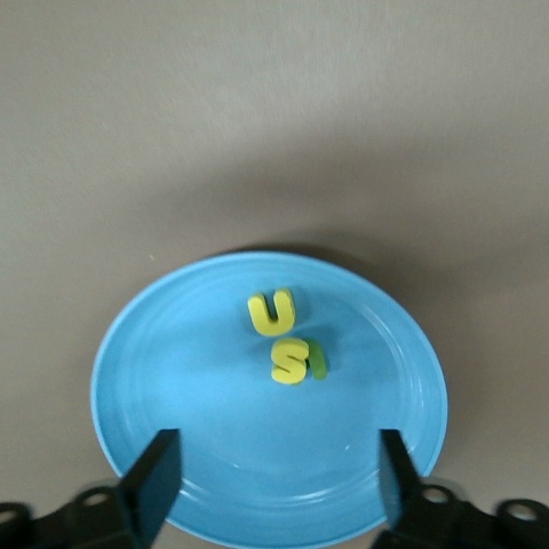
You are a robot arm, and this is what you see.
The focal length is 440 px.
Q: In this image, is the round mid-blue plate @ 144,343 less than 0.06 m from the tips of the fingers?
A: no
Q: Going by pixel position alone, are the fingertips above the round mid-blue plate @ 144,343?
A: no
